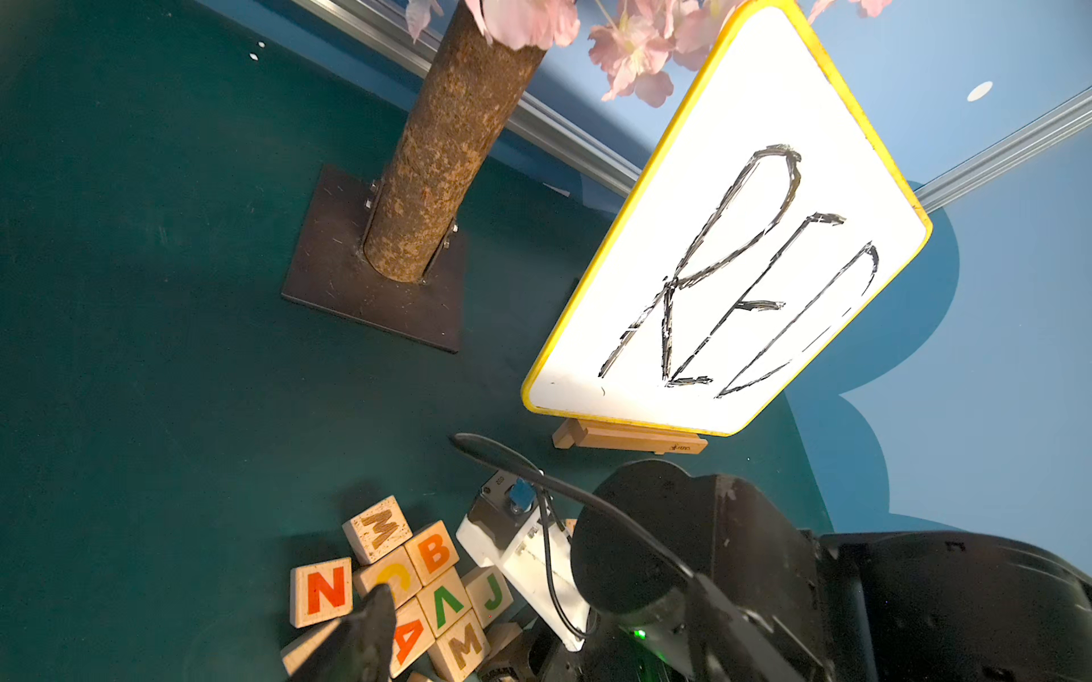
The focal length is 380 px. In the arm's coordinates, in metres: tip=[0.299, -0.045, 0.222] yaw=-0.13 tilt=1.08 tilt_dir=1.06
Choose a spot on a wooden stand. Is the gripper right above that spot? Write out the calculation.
Wooden stand: pixel (578, 432)
Going straight down, the gripper lands at: (353, 591)
Gap right in the image: about 0.156 m
Gap up in the image: about 0.117 m
Image right, in the arm's axes = (cos(yaw), sin(yaw)) = (cos(-0.13), sin(-0.13)) = (0.992, -0.130)
Image up, in the arm's axes = (-sin(yaw), cos(yaw)) = (0.130, 0.992)
Move = gap right * image right + gap up * image up = 0.156 * (0.992, -0.130) + 0.117 * (0.130, 0.992) = (0.170, 0.096) m
Target = tip + move = (0.299, -0.045) + (0.170, 0.096) = (0.469, 0.051) m
Distance to move = sqrt(0.170^2 + 0.096^2) = 0.195 m
Lined up (within 0.02 m)? 0.195 >= 0.02, so no
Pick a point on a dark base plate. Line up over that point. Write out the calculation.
Dark base plate: pixel (331, 280)
Going straight down, the gripper lands at: (353, 591)
Gap right in the image: about -0.061 m
Gap up in the image: about 0.206 m
Image right, in the arm's axes = (cos(yaw), sin(yaw)) = (cos(-0.13), sin(-0.13)) = (0.992, -0.130)
Image up, in the arm's axes = (-sin(yaw), cos(yaw)) = (0.130, 0.992)
Move = gap right * image right + gap up * image up = -0.061 * (0.992, -0.130) + 0.206 * (0.130, 0.992) = (-0.034, 0.212) m
Target = tip + move = (0.299, -0.045) + (-0.034, 0.212) = (0.265, 0.167) m
Distance to move = sqrt((-0.034)^2 + 0.212^2) = 0.215 m
Lined up to begin with (within 0.02 m)? 0.215 >= 0.02, so no
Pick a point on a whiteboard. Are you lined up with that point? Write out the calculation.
Whiteboard: pixel (771, 221)
Going straight down, the gripper lands at: (353, 591)
Gap right in the image: about 0.195 m
Gap up in the image: about 0.222 m
Image right, in the arm's axes = (cos(yaw), sin(yaw)) = (cos(-0.13), sin(-0.13)) = (0.992, -0.130)
Image up, in the arm's axes = (-sin(yaw), cos(yaw)) = (0.130, 0.992)
Move = gap right * image right + gap up * image up = 0.195 * (0.992, -0.130) + 0.222 * (0.130, 0.992) = (0.222, 0.195) m
Target = tip + move = (0.299, -0.045) + (0.222, 0.195) = (0.521, 0.150) m
Distance to move = sqrt(0.222^2 + 0.195^2) = 0.295 m
Lined up (within 0.02 m)? 0.295 >= 0.02, so no
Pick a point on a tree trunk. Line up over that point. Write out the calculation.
Tree trunk: pixel (479, 74)
Going straight down, the gripper lands at: (353, 591)
Gap right in the image: about -0.022 m, ignoring height (the point only appears right of the landing spot because of the viewpoint)
Gap up in the image: about 0.232 m
Image right, in the arm's axes = (cos(yaw), sin(yaw)) = (cos(-0.13), sin(-0.13)) = (0.992, -0.130)
Image up, in the arm's axes = (-sin(yaw), cos(yaw)) = (0.130, 0.992)
Move = gap right * image right + gap up * image up = -0.022 * (0.992, -0.130) + 0.232 * (0.130, 0.992) = (0.008, 0.233) m
Target = tip + move = (0.299, -0.045) + (0.008, 0.233) = (0.307, 0.188) m
Distance to move = sqrt(0.008^2 + 0.233^2) = 0.233 m
Lined up to begin with (within 0.02 m)? 0.233 >= 0.02, so no
